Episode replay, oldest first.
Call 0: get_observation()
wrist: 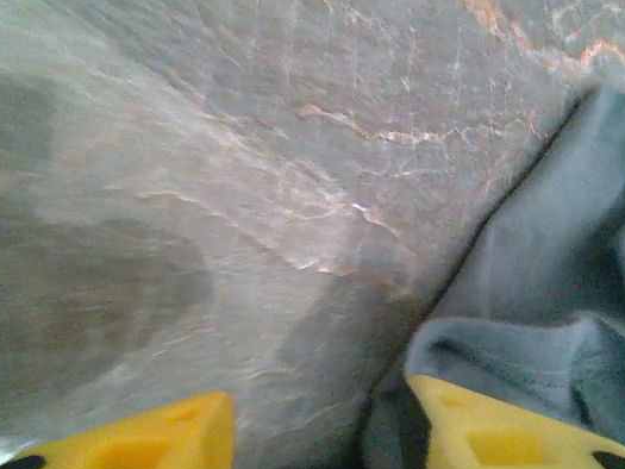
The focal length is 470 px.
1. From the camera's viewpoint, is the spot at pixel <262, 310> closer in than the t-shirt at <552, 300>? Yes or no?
Yes
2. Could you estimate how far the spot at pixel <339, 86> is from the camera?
13.1 centimetres
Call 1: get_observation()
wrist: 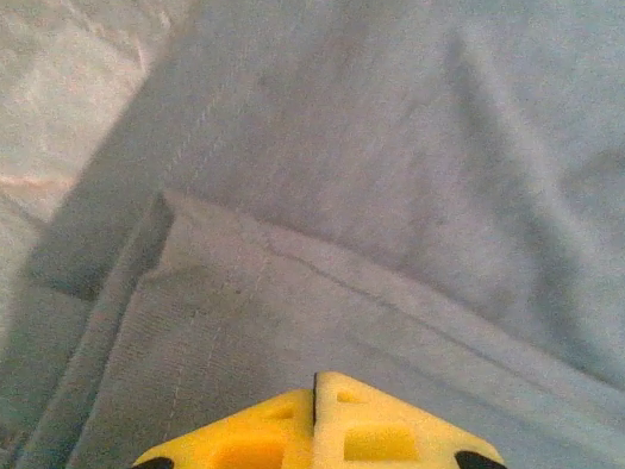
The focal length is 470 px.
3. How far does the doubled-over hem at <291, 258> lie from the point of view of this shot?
11.4 centimetres
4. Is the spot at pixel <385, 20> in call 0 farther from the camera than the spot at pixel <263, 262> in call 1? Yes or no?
Yes
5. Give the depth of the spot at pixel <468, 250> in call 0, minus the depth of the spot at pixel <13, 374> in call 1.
8.1 centimetres
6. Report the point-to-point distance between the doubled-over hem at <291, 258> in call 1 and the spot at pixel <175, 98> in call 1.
4.7 centimetres
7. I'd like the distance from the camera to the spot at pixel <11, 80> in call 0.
8.7 centimetres
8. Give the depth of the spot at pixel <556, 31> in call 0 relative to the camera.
18.7 centimetres
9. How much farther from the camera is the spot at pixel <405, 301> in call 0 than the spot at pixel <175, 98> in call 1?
5.4 centimetres
